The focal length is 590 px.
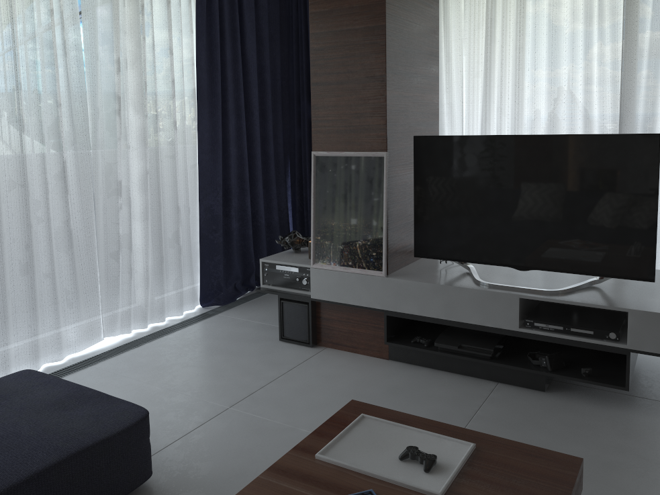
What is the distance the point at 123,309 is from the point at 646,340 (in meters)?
3.04

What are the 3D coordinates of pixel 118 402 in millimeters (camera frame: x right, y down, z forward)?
(-830, 605, 2394)

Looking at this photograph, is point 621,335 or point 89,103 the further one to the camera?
point 89,103

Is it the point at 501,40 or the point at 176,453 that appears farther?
the point at 501,40

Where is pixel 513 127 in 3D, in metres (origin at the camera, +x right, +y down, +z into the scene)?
(1.35, -0.88, 4.31)

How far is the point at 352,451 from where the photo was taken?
1.91m

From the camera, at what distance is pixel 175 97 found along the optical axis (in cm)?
416

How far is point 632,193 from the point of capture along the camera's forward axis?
281cm

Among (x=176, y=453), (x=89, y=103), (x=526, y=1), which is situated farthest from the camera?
(x=526, y=1)

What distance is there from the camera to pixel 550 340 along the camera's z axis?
116 inches

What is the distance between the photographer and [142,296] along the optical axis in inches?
159

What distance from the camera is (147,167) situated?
12.9 ft

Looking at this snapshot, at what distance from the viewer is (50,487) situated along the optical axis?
1960 mm

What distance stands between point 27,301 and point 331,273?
67.2 inches

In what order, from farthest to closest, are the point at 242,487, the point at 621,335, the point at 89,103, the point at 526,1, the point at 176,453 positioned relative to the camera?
the point at 526,1 > the point at 89,103 > the point at 621,335 > the point at 176,453 > the point at 242,487

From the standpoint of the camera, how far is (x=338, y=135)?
341 cm

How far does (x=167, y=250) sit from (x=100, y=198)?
27.4 inches

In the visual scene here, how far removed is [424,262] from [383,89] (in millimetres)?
1118

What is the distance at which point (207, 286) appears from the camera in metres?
4.61

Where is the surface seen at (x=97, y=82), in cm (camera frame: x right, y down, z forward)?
(-142, -101, 356)

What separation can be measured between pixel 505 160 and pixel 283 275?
155cm

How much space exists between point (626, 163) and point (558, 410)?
1.21m

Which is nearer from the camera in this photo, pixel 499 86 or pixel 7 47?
pixel 7 47
